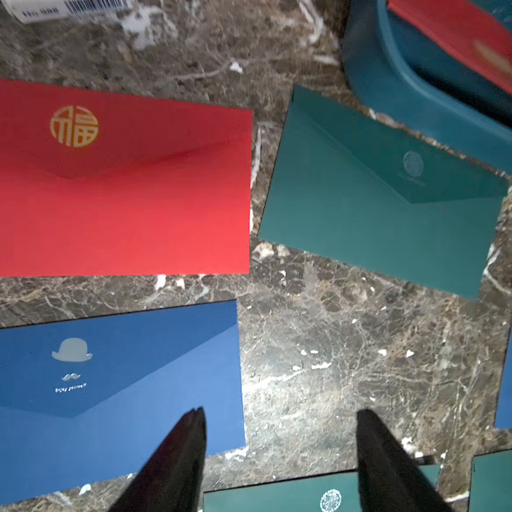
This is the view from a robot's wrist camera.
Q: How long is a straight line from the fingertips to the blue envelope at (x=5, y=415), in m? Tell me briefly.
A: roughly 0.203 m
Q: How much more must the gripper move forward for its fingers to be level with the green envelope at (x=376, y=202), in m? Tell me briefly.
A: About 0.175 m along the axis.
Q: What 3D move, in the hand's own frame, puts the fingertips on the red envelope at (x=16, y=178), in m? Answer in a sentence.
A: Move the gripper 0.157 m left, 0.046 m up and 0.119 m forward.
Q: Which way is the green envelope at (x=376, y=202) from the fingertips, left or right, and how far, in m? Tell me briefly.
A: Roughly 0.085 m right for the green envelope at (x=376, y=202).
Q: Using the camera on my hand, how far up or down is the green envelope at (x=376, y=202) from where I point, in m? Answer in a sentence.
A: Move 0.015 m up.
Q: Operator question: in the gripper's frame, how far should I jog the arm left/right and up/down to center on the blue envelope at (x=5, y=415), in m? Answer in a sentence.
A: To line the gripper up with the blue envelope at (x=5, y=415) in its own frame, it should move 0.173 m left and 0.084 m down.
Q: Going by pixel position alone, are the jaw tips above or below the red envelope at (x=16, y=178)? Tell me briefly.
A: The jaw tips appear below the red envelope at (x=16, y=178) in the shot.
